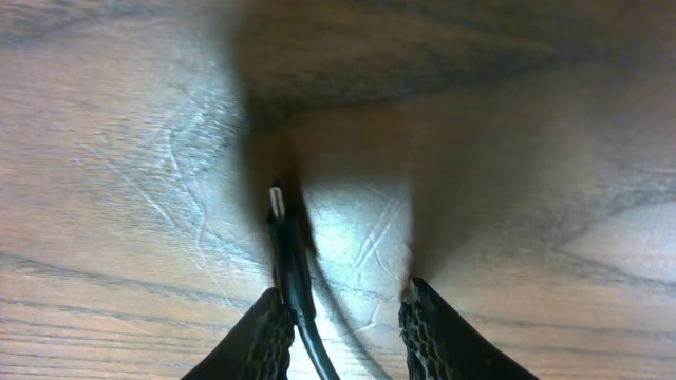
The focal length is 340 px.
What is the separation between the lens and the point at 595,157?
76mm

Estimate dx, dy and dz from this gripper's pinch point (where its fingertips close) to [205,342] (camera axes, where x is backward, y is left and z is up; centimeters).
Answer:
(-1.6, 4.2, -1.5)

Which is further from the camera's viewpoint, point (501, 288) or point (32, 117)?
point (501, 288)

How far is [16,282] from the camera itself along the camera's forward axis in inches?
3.80

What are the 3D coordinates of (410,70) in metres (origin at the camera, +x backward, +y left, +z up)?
(-0.067, -0.015, 0.023)

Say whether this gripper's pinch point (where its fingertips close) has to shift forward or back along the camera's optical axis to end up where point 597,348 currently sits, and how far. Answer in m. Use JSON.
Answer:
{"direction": "forward", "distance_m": 0.018}

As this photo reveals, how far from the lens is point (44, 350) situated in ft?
0.369

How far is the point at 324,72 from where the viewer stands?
0.067 meters

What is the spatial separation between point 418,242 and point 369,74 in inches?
1.77

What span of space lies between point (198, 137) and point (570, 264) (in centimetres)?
10.1

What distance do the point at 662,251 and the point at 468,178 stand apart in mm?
61

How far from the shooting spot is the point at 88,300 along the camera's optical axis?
100mm

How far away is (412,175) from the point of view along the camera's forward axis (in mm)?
79

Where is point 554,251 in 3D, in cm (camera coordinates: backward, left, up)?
(-9.1, -5.9, -1.7)

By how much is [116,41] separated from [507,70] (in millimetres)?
75

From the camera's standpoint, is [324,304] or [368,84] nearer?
[368,84]

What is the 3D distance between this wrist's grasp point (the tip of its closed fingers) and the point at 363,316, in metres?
0.013

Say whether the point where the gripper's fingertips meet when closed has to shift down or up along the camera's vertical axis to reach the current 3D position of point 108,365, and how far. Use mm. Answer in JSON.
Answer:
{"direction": "down", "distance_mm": 26}

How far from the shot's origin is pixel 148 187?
8.0 cm

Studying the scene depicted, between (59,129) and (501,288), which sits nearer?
(59,129)

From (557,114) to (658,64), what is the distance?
19mm

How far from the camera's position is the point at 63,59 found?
65mm

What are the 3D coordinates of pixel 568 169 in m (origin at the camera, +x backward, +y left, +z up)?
(-0.078, -0.054, 0.004)

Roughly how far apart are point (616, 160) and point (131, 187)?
0.112 metres

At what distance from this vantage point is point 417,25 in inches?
2.46
